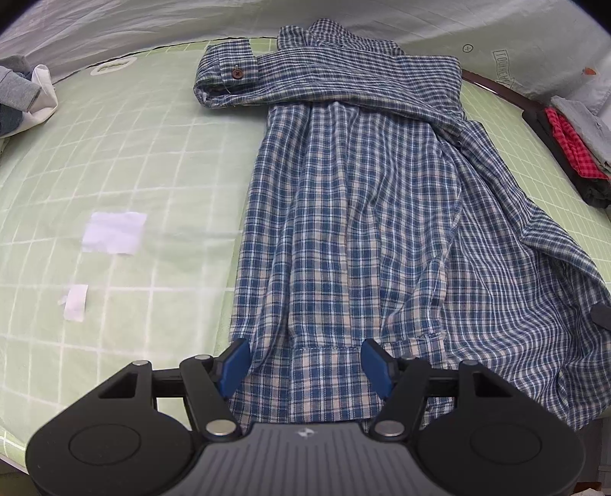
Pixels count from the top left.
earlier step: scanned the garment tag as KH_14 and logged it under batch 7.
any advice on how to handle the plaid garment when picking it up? grip the fabric firmly, don't yank it
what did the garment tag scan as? KH_14
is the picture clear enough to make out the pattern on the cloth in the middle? yes, it's sharp and well lit enough to see the checks clearly.
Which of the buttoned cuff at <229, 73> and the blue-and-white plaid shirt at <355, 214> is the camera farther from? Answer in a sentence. It would be the buttoned cuff.
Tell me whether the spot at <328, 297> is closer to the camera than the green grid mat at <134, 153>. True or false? true
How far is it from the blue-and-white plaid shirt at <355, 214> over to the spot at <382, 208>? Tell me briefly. Straight line: 31 millimetres.
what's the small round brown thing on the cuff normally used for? fastening the cuff
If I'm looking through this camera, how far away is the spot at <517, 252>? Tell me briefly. 233 millimetres from the camera.
